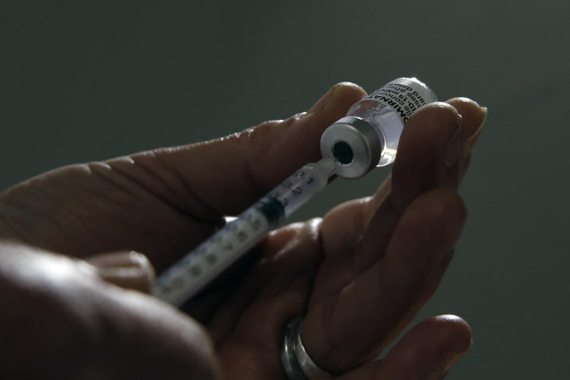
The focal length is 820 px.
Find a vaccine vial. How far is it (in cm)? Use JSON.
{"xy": [374, 127], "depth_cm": 18.8}
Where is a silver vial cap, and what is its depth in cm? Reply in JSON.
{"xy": [351, 146], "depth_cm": 18.5}
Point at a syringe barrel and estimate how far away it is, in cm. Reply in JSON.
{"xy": [240, 235], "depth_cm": 17.2}
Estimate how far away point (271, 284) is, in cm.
21.8
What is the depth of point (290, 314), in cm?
20.6
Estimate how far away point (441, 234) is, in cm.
17.3
